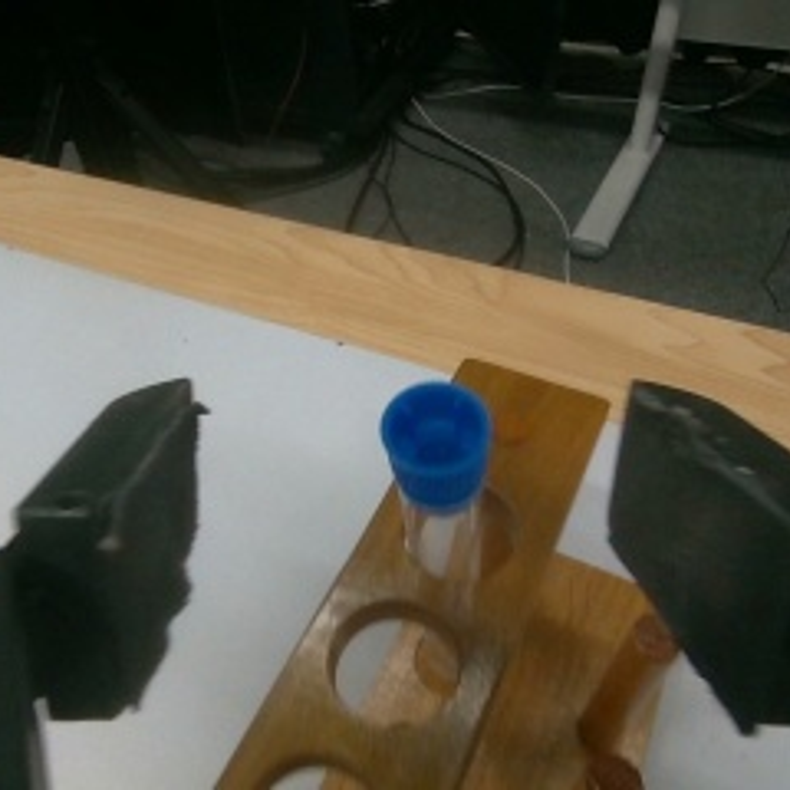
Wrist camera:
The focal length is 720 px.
What gripper opening do I need for the blue cap at pixel column 436, row 426? I need it in centimetres.
1.5
depth from camera for the blue cap at pixel column 436, row 426
I need it in centimetres.
11.0
